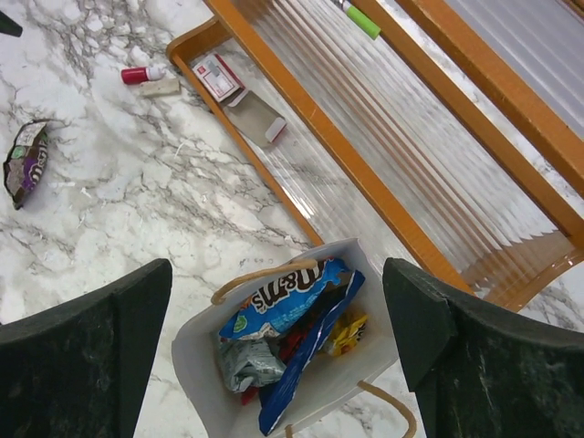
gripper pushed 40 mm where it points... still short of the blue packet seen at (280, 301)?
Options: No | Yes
Yes
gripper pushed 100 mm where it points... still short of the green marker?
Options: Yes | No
Yes
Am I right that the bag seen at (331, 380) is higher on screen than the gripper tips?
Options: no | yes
no
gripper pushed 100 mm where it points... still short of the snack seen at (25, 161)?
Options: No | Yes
Yes
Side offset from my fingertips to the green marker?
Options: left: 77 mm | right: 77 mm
right: 77 mm
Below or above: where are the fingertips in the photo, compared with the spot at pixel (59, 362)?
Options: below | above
above
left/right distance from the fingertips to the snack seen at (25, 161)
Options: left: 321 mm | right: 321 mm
left: 321 mm
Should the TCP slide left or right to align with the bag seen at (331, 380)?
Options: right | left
right
